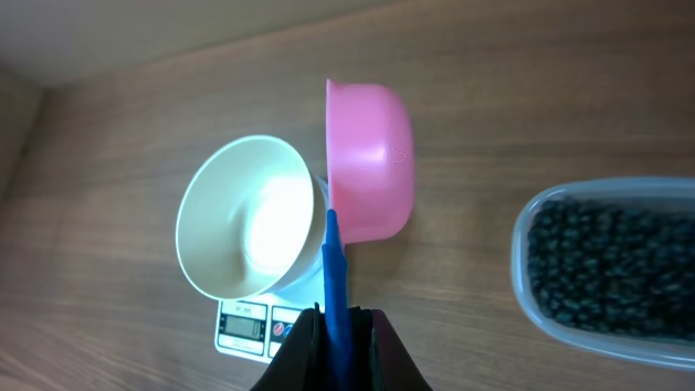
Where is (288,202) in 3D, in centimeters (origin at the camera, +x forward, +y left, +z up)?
(40.7, 6.6, -0.8)

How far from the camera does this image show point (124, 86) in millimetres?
710

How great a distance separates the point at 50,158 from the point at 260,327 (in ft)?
2.202

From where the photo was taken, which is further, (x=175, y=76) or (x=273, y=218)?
(x=175, y=76)

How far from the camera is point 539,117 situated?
0.363m

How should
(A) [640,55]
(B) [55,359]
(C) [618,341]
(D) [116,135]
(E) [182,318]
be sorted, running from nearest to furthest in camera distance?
1. (C) [618,341]
2. (A) [640,55]
3. (E) [182,318]
4. (B) [55,359]
5. (D) [116,135]

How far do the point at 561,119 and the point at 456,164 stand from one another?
0.108 meters

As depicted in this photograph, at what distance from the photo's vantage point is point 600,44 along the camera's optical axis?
0.359 m

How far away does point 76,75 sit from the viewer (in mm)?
777

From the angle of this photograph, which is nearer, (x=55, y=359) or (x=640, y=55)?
(x=640, y=55)

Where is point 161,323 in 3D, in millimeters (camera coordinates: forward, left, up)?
(487, 255, -175)

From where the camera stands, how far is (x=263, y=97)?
1.752 ft

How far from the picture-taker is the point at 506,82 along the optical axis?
388mm

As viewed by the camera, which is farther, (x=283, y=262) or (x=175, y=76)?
(x=175, y=76)

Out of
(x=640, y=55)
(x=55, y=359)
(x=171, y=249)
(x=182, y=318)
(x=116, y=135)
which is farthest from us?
(x=116, y=135)

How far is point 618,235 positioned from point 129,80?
817 mm

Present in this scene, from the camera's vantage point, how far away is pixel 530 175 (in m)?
0.350

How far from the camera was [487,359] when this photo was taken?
12.56 inches

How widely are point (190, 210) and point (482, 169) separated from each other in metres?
0.315

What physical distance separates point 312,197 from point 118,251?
1.392 ft

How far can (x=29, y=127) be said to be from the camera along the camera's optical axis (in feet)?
2.677

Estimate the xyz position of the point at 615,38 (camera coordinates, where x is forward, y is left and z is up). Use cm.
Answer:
(35.5, -26.8, 15.7)

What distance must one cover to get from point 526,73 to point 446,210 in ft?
0.561
